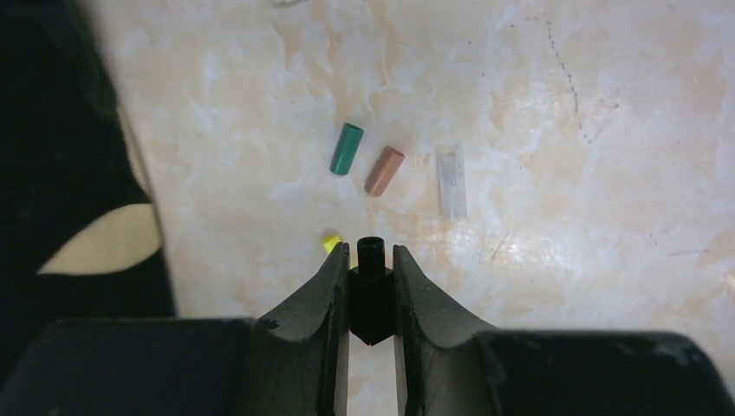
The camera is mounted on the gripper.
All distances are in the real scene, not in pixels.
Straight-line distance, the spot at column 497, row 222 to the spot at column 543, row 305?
2.6 in.
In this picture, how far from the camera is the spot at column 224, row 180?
10.2 in.
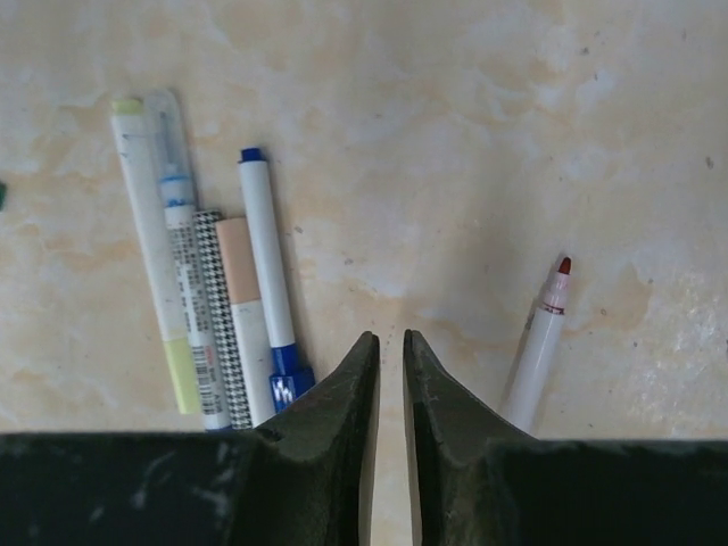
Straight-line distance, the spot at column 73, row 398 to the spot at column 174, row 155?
5.0 in.
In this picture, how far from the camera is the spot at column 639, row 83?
5.3 in.
